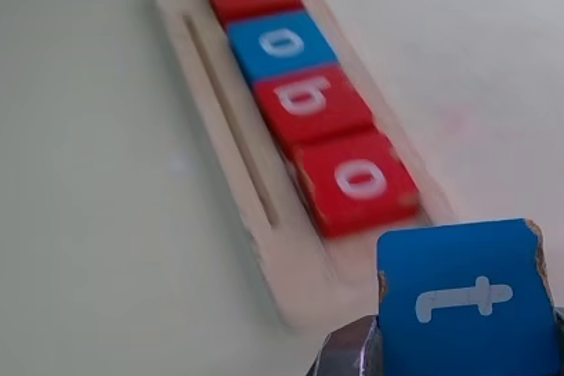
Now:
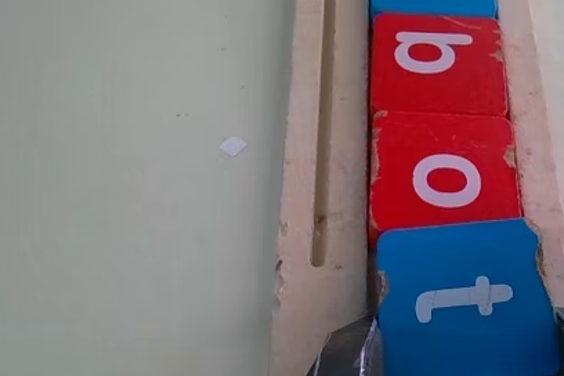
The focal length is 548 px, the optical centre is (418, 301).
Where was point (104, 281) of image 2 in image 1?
[109, 285]
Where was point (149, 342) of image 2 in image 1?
[163, 314]
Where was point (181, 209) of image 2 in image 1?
[152, 224]
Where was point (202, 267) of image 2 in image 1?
[184, 257]
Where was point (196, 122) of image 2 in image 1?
[139, 165]
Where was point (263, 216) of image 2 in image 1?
[217, 214]
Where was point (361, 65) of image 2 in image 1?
[253, 101]
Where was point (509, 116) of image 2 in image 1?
[368, 112]
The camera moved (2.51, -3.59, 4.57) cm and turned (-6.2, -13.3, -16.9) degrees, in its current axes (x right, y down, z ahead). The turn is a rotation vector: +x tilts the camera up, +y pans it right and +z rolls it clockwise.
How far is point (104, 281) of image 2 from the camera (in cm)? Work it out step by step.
Match in image 1: (109, 285)
Lens distortion: small
Corrected for the turn = (109, 285) rotated by (6.2, 13.3, 16.9) degrees = (279, 165)
Disparity in x = 279 - 104 = 175 px
Pixels from centre = 279 - 418 = -139 px
Depth = (focal length × move right - pixels from centre × move ahead) / disparity = (548 × 2.51 - (-139) × 4.57) / 175 = (1375.48 - (-635.23)) / 175 = 2010.71 / 175 = 11.5 cm
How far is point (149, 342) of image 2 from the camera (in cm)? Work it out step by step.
Match in image 1: (163, 314)
Lens distortion: small
Corrected for the turn = (163, 314) rotated by (6.2, 13.3, 16.9) degrees = (317, 204)
Disparity in x = 317 - 149 = 168 px
Pixels from centre = 317 - 418 = -101 px
Depth = (focal length × move right - pixels from centre × move ahead) / disparity = (548 × 2.51 - (-101) × 4.57) / 168 = (1375.48 - (-461.57)) / 168 = 1837.05 / 168 = 10.9 cm
